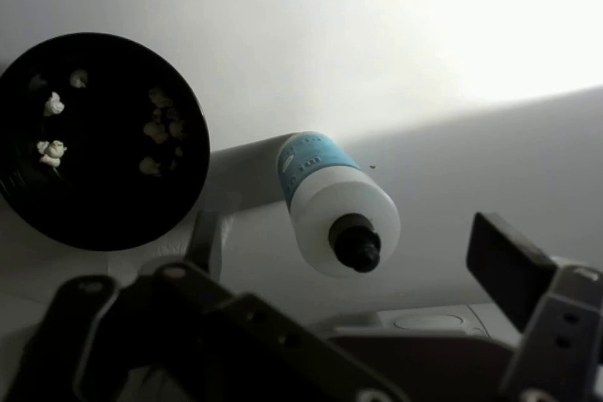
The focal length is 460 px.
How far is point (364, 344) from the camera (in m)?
0.093
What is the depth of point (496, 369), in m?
0.086
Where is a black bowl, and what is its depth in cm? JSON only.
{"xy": [103, 207], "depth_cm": 43.3}
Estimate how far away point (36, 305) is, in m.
0.477
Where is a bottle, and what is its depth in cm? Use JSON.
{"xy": [344, 213], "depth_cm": 26.2}
